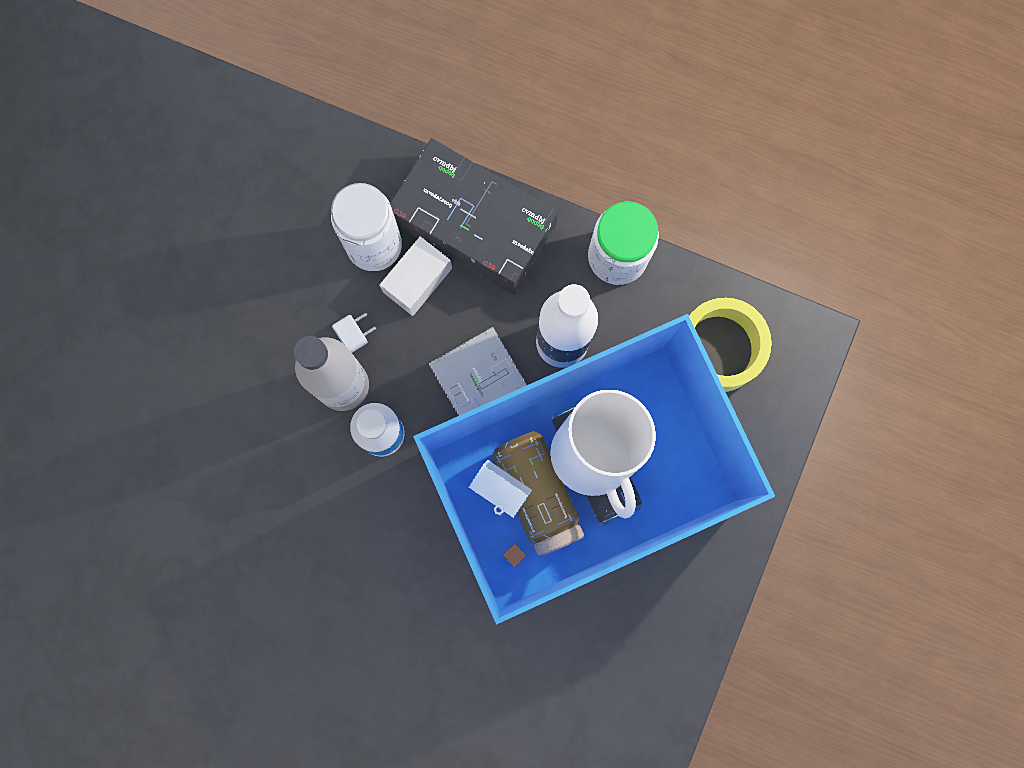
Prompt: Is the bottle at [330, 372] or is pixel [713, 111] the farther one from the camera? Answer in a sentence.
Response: Pixel [713, 111] is further.

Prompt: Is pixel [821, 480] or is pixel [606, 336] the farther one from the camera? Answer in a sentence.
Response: Pixel [821, 480] is further.

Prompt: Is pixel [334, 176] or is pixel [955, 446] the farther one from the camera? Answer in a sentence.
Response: Pixel [955, 446] is further.

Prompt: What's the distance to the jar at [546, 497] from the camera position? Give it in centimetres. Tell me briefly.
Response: Close to 127 centimeters.

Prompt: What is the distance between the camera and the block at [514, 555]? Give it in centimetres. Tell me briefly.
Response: Looks like 130 centimeters.

